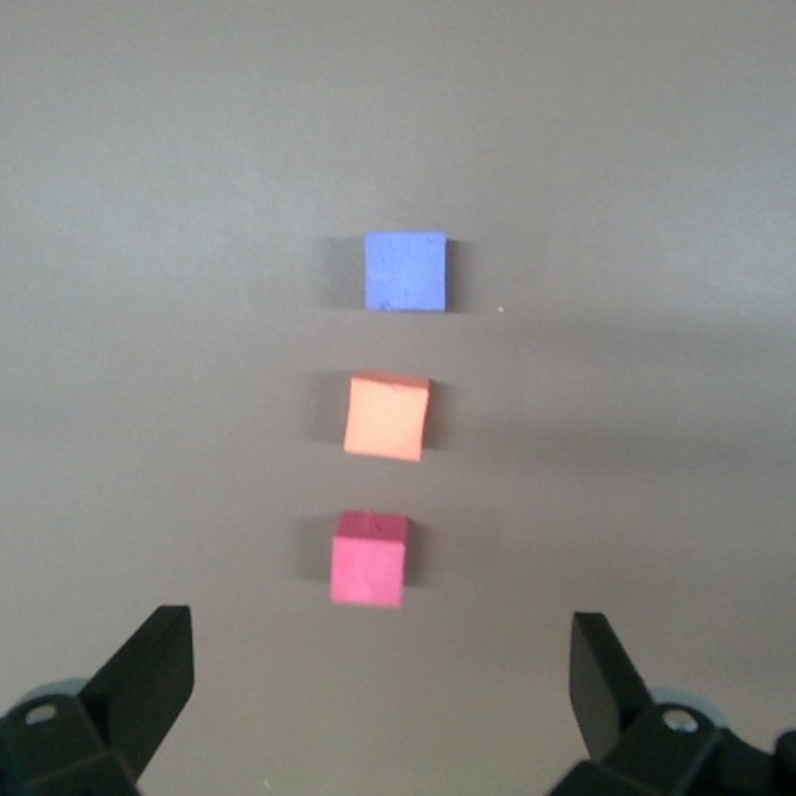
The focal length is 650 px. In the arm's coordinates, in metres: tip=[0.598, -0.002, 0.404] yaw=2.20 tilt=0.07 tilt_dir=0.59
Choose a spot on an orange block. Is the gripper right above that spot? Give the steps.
Orange block: pixel (390, 402)
Going straight down, the gripper lands at: (411, 411)
Offset right in the picture ~ -0.016 m
Offset up in the picture ~ 0.008 m
Picture right, in the arm's axes = (cos(yaw), sin(yaw)) = (cos(2.20), sin(2.20)) = (-0.589, 0.808)
Picture up, in the arm's axes = (-sin(yaw), cos(yaw)) = (-0.808, -0.589)
Move = offset right * picture right + offset up * picture up = -0.016 * (-0.589, 0.808) + 0.008 * (-0.808, -0.589) = (0.003, -0.018) m
Goal = tip + move = (0.598, -0.002) + (0.003, -0.018) = (0.601, -0.020) m
Distance to move = sqrt(0.003**2 + (-0.018)**2) = 0.018 m
Lined up (within 0.02 m)? 0.018 < 0.02, so yes
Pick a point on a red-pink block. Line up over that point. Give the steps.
Red-pink block: pixel (368, 539)
Going straight down, the gripper lands at: (411, 411)
Offset right in the picture ~ -0.038 m
Offset up in the picture ~ -0.111 m
Picture right, in the arm's axes = (cos(yaw), sin(yaw)) = (cos(2.20), sin(2.20)) = (-0.589, 0.808)
Picture up, in the arm's axes = (-sin(yaw), cos(yaw)) = (-0.808, -0.589)
Move = offset right * picture right + offset up * picture up = -0.038 * (-0.589, 0.808) + (-0.111) * (-0.808, -0.589) = (0.112, 0.035) m
Goal = tip + move = (0.598, -0.002) + (0.112, 0.035) = (0.710, 0.033) m
Distance to move = sqrt(0.112**2 + 0.035**2) = 0.117 m
Lined up before the move (within 0.02 m)? 0.117 >= 0.02, so no
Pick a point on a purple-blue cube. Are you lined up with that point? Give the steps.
Purple-blue cube: pixel (405, 261)
Going straight down, the gripper lands at: (411, 411)
Offset right in the picture ~ -0.001 m
Offset up in the picture ~ 0.117 m
Picture right, in the arm's axes = (cos(yaw), sin(yaw)) = (cos(2.20), sin(2.20)) = (-0.589, 0.808)
Picture up, in the arm's axes = (-sin(yaw), cos(yaw)) = (-0.808, -0.589)
Move = offset right * picture right + offset up * picture up = -0.001 * (-0.589, 0.808) + 0.117 * (-0.808, -0.589) = (-0.094, -0.070) m
Goal = tip + move = (0.598, -0.002) + (-0.094, -0.070) = (0.504, -0.072) m
Distance to move = sqrt((-0.094)**2 + (-0.070)**2) = 0.117 m
Lined up (within 0.02 m)? 0.117 >= 0.02, so no
